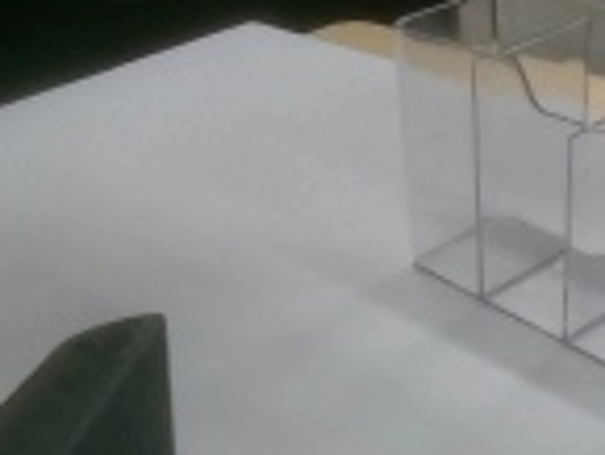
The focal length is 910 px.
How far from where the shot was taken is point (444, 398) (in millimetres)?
297

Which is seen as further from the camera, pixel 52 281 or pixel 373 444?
pixel 52 281

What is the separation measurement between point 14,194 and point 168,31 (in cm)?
38.2

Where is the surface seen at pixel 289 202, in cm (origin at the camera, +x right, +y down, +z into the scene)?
(-0.5, -1.1, 43.2)

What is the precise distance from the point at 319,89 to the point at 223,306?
0.746 feet

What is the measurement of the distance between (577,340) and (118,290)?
0.186 metres

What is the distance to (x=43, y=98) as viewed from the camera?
1.929 ft

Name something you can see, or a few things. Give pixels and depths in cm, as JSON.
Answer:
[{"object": "holder", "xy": [598, 177], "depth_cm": 27.2}]

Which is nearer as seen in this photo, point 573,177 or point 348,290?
point 573,177

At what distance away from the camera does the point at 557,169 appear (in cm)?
28.5

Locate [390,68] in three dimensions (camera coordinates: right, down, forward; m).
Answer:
(0.055, -0.097, 0.569)

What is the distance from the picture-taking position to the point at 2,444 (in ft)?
0.242

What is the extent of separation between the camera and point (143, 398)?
0.298ft

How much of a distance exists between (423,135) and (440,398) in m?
0.098

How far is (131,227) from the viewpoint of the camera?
428 mm

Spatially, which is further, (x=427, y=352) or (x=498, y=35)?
(x=498, y=35)

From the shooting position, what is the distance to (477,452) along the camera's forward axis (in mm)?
273

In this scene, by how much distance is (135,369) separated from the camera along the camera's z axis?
8.9cm
